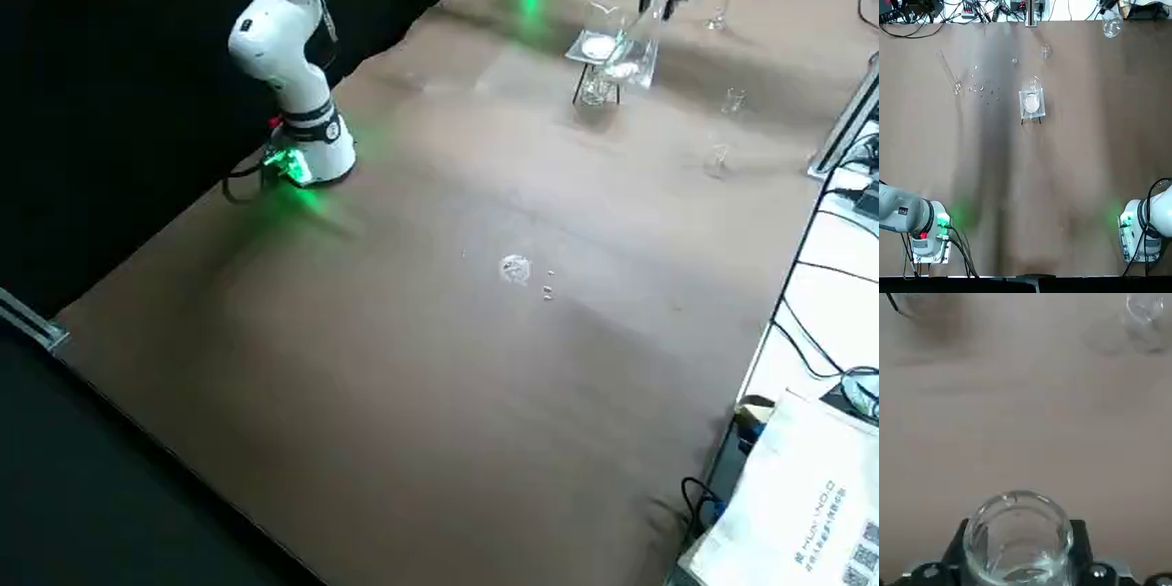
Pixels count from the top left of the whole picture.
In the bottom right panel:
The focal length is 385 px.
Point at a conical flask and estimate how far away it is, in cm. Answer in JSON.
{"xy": [1017, 555], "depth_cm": 13.5}
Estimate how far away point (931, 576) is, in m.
0.105
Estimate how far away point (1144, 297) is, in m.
0.579
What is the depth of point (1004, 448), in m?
0.561
